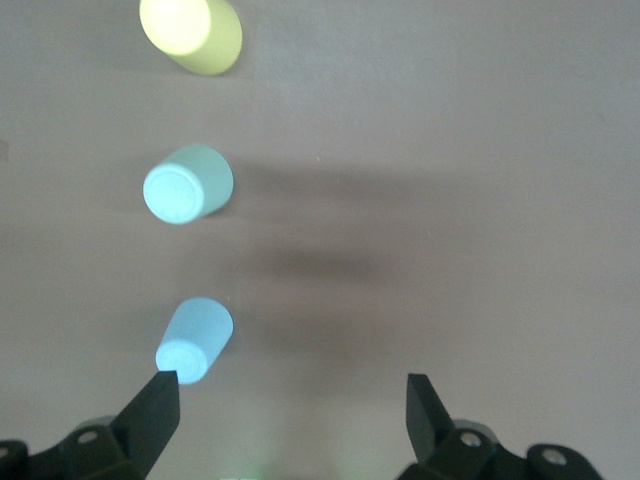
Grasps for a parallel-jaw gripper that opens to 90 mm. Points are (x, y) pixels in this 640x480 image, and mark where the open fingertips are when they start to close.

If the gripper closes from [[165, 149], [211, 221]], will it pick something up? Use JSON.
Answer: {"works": true}

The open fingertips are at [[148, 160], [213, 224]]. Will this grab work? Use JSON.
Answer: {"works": true}

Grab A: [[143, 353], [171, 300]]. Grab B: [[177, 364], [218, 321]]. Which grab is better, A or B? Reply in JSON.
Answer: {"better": "B", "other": "slips"}

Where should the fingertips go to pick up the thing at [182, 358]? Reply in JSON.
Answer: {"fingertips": [[159, 325], [215, 370]]}

